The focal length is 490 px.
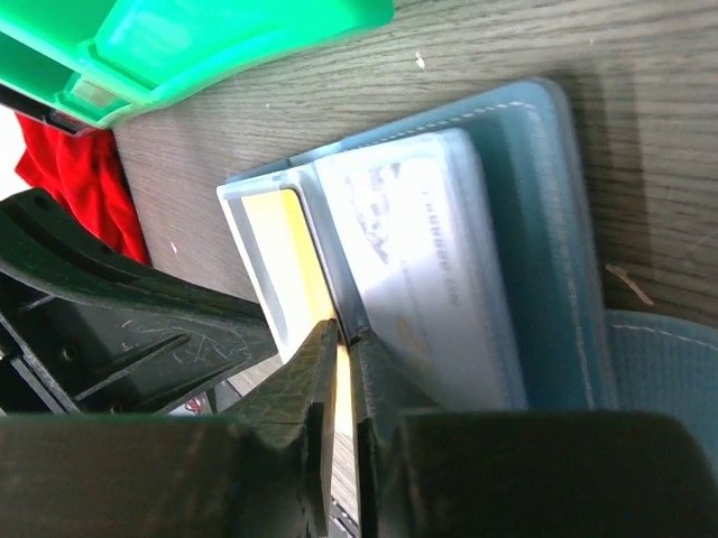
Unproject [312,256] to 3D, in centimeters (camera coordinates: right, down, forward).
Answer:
(-1.3, -0.4, 13.6)

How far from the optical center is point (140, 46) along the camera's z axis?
4.86 inches

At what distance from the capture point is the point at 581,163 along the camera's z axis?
0.272 feet

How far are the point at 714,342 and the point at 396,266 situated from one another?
0.193 feet

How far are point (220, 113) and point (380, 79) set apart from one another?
10.9cm

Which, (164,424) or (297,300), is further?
(297,300)

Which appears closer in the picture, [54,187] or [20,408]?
[20,408]

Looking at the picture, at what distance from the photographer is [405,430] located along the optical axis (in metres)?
0.034

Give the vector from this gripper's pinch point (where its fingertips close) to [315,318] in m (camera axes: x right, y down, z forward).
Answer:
(-0.008, -0.004, 0.002)

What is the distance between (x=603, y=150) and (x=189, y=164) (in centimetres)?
22.9

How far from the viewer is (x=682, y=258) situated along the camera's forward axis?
0.246 ft

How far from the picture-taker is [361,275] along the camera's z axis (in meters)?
0.123

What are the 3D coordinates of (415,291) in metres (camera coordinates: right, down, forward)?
(0.012, 0.005, 0.107)

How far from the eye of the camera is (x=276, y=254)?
6.11 inches

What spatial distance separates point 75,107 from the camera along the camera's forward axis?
23.6 centimetres

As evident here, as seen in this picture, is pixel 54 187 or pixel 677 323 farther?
pixel 54 187

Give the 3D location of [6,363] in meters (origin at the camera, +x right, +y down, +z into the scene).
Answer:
(-0.128, 0.034, 0.172)

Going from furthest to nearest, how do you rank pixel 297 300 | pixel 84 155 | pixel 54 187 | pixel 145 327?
pixel 54 187 > pixel 84 155 > pixel 145 327 > pixel 297 300

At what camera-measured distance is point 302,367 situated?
0.340ft

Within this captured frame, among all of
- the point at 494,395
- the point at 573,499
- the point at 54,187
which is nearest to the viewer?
the point at 573,499

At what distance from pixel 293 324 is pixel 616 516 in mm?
142

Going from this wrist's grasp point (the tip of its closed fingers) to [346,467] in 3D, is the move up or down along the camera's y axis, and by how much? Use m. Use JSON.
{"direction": "down", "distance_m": 0.074}

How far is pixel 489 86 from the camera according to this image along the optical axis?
0.304 feet

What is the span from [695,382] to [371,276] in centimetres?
6.7

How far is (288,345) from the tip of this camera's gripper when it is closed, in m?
0.034

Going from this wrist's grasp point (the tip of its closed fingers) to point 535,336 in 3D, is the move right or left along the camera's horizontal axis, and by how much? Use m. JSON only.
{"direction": "right", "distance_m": 0.038}

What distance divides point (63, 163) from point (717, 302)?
0.438 metres
